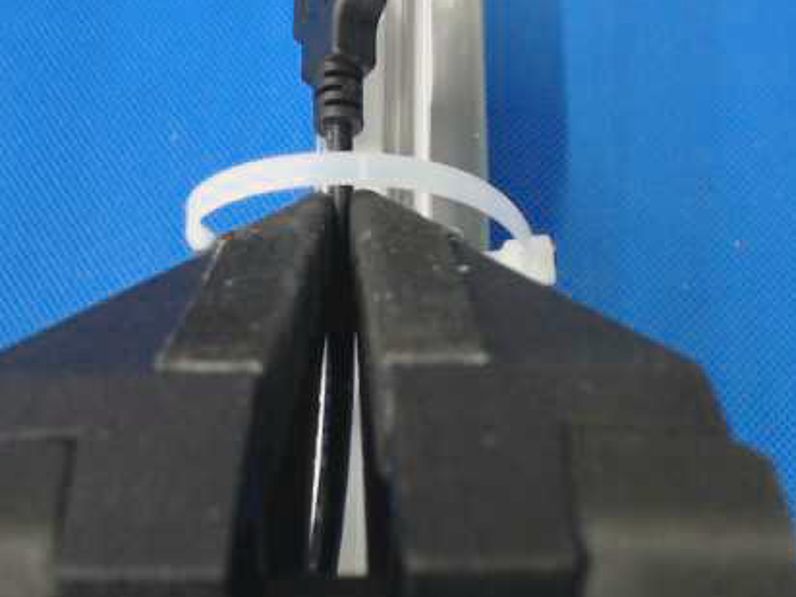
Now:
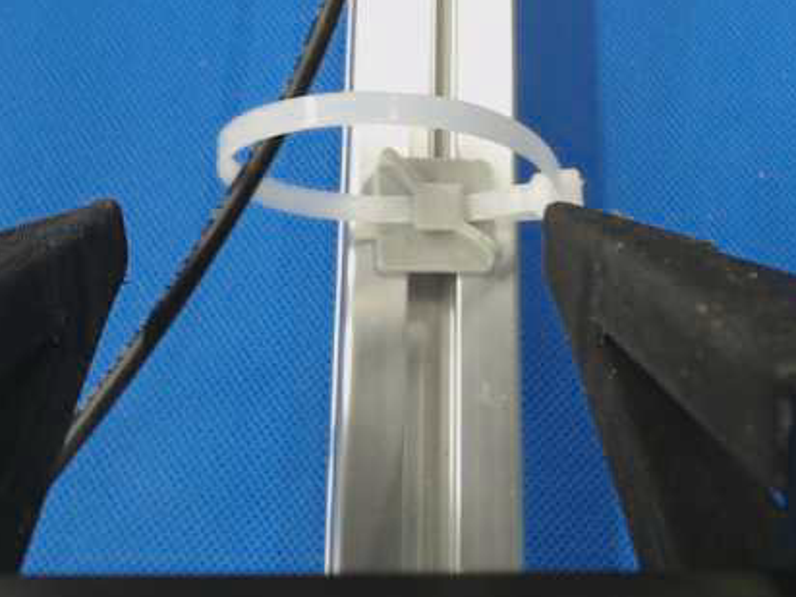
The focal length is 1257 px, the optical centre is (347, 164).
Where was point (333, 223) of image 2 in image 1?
hidden
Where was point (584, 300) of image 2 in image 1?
moved
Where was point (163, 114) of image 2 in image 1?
[134, 189]
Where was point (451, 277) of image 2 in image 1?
hidden
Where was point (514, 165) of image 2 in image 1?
[489, 230]
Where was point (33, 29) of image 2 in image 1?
[4, 105]
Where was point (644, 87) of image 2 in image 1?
[617, 158]
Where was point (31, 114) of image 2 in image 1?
[1, 190]
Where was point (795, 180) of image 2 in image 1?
[771, 249]
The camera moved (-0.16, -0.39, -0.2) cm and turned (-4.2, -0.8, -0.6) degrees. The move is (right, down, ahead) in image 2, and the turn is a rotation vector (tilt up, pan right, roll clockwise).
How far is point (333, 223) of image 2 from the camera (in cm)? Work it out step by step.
Match in image 1: hidden, so can't triangulate
Estimated depth ≈ 23.9 cm
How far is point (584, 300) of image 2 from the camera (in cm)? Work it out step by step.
Match in image 1: it moved, so can't triangulate
Estimated depth ≈ 14.5 cm
